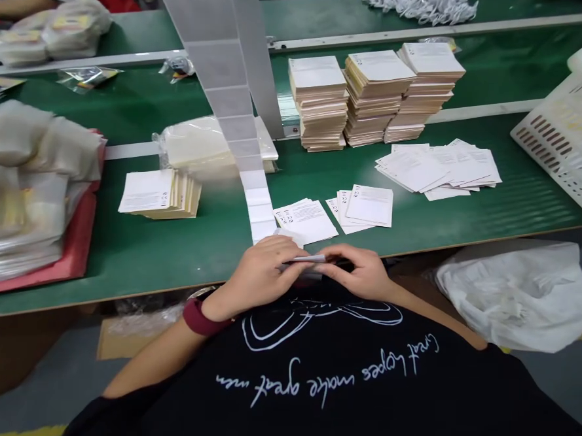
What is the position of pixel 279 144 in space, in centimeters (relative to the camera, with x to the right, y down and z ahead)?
(-2.3, -20.6, 43.8)

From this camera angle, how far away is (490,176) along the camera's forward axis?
1.104ft

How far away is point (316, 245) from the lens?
342 millimetres

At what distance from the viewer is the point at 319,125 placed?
33.8 cm

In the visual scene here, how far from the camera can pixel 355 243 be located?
1.075 ft

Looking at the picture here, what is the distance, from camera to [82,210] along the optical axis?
38.6 cm

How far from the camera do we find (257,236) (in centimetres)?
34.2

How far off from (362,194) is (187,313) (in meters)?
0.337

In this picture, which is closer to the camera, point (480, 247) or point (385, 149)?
point (385, 149)

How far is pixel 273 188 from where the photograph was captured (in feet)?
1.263

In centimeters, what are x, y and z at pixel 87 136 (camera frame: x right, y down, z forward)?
(-36.7, -19.7, 40.6)

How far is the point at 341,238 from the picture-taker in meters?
0.333

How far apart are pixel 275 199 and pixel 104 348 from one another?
905 millimetres

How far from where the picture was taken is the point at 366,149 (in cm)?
41.2

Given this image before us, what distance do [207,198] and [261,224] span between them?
155 millimetres

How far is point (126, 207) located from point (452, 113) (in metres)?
0.685

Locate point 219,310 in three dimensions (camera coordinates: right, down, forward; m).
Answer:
(-0.075, 0.130, 0.228)

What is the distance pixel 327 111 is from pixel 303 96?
0.147 feet

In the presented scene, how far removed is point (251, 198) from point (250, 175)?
0.171 ft
